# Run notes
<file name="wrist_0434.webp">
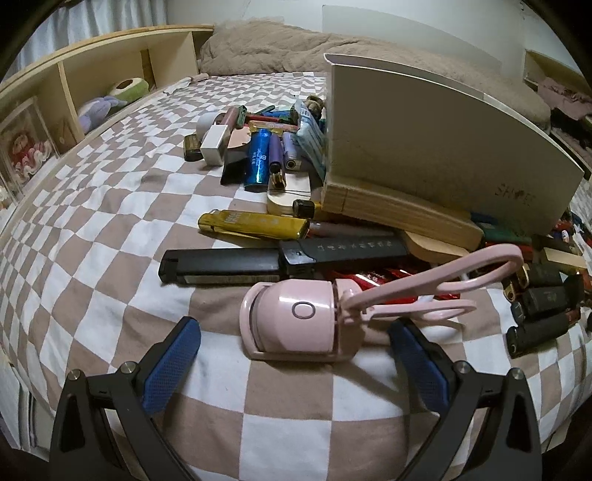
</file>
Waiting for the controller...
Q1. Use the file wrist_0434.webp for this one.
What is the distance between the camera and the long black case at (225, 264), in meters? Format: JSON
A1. {"value_m": 0.119}

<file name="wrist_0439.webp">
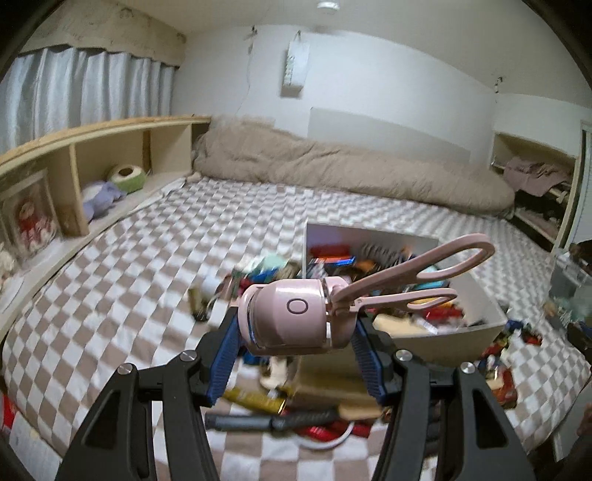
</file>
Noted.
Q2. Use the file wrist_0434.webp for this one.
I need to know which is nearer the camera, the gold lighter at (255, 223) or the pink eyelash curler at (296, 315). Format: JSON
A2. {"value": "pink eyelash curler"}

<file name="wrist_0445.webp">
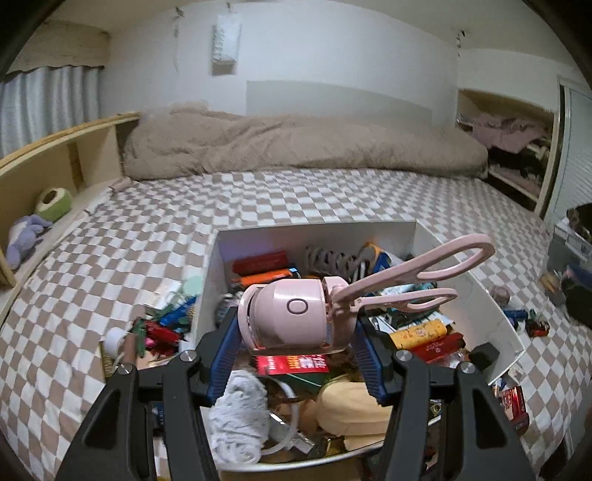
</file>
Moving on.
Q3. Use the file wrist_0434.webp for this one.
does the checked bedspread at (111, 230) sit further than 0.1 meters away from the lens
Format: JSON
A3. {"value": true}

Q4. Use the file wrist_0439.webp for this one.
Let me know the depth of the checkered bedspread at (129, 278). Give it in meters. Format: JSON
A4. {"value_m": 0.356}

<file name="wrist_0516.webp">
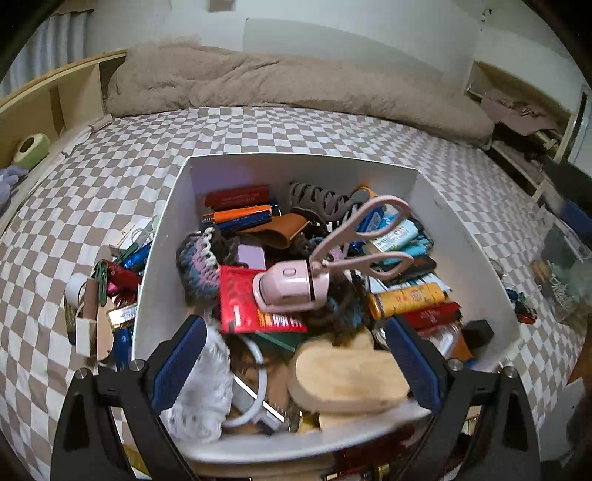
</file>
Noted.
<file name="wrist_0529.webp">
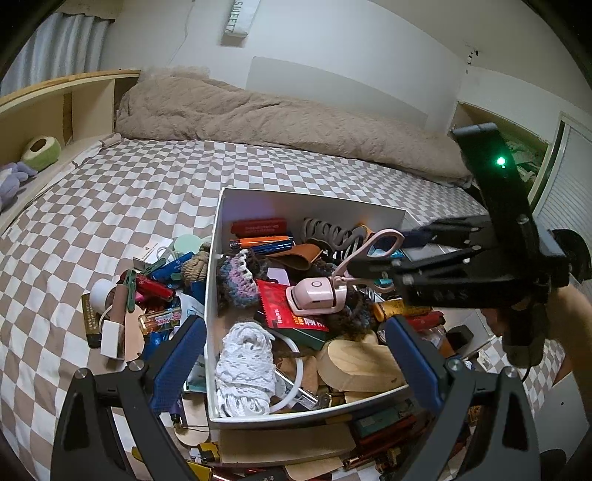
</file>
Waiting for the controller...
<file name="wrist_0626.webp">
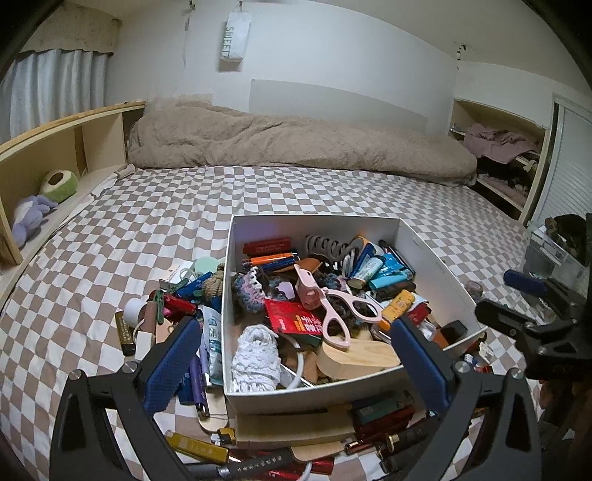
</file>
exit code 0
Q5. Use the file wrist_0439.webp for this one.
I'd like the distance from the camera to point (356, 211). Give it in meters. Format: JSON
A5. {"value_m": 0.816}

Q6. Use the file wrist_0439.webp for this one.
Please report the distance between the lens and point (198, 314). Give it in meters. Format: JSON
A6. {"value_m": 0.323}

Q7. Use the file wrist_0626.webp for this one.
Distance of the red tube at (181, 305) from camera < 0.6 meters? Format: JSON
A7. {"value": true}

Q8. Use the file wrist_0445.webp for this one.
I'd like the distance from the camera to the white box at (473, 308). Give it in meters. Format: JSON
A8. {"value_m": 0.210}

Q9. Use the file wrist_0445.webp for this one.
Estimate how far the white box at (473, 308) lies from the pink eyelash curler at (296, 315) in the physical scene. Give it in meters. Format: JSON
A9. {"value_m": 0.252}

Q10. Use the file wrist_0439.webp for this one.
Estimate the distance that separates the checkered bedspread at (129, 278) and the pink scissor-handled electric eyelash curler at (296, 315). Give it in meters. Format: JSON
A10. {"value_m": 0.410}

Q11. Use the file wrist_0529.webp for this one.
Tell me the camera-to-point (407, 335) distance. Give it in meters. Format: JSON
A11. {"value_m": 0.088}

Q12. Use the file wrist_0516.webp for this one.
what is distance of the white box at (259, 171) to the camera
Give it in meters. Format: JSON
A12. {"value_m": 0.245}

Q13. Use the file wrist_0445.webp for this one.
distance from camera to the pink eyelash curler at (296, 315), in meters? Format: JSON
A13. {"value_m": 0.098}

